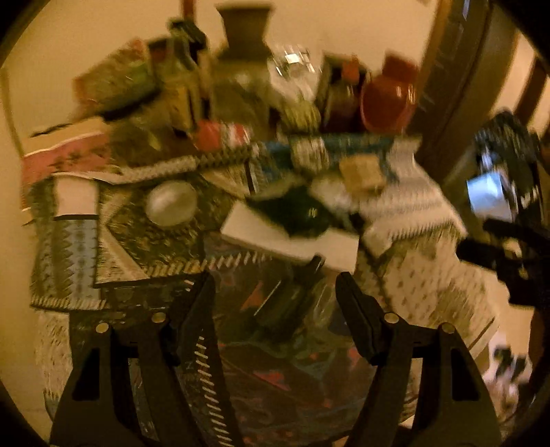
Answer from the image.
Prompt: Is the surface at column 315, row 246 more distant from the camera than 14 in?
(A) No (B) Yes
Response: A

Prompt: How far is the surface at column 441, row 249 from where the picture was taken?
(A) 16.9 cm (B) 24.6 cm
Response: B

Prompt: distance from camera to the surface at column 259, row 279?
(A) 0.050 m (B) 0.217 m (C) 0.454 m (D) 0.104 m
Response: B

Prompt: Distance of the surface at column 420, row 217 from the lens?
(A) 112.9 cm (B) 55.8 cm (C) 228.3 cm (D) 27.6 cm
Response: D

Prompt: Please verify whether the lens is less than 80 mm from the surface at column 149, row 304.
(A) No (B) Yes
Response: A

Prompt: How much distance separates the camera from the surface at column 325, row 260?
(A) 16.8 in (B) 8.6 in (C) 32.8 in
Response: B

